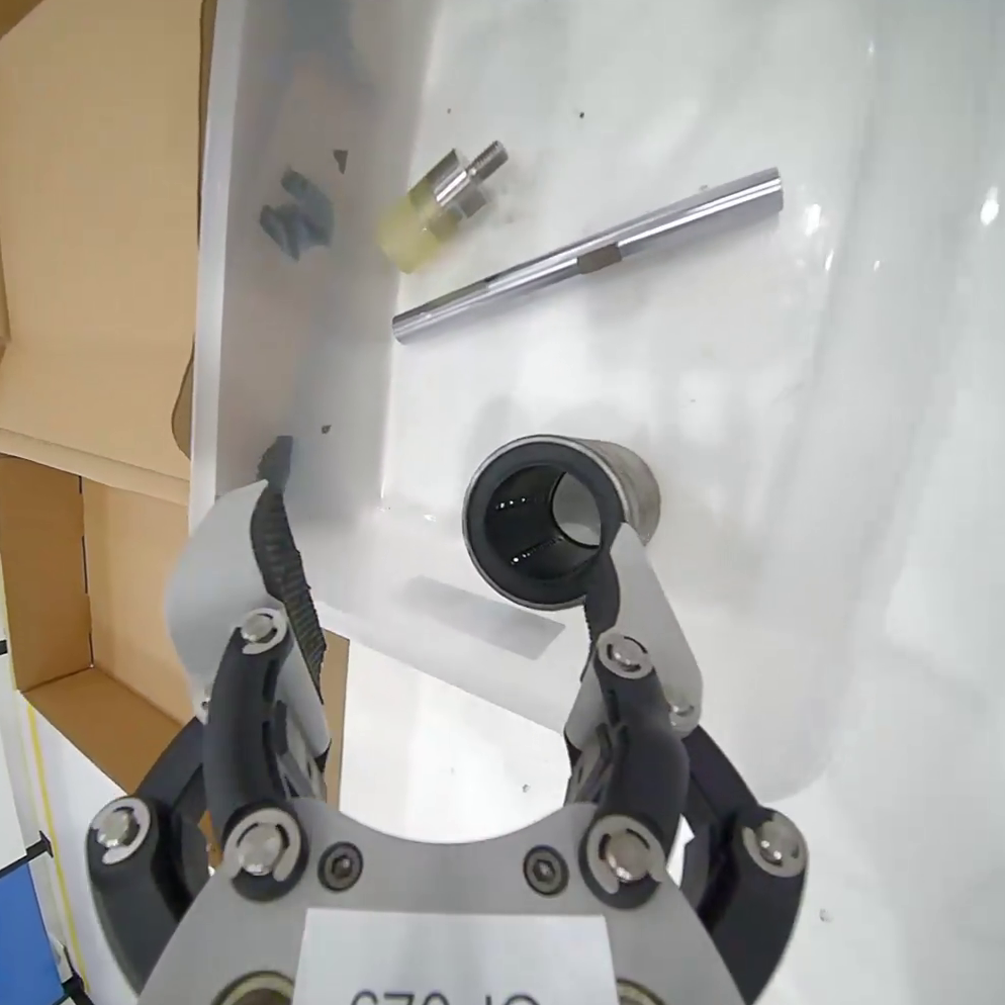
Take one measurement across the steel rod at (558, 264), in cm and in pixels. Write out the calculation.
Actual span ≈ 15.1 cm
Edges: (392, 323), (782, 186)
Span in pixels = sqrt((782 - 392)^2 + (323 - 186)^2) = 413 px
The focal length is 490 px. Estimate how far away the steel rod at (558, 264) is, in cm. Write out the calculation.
Depth = focal length * actual span / span in pixels = 490 * 15.1 / 413 = 17.9 cm
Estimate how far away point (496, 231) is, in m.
0.20
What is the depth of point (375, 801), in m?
0.29
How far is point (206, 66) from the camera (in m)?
0.15
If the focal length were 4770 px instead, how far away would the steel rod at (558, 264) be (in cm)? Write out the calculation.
Depth = focal length * actual span / span in pixels = 4770 * 15.1 / 413 = 174.4 cm
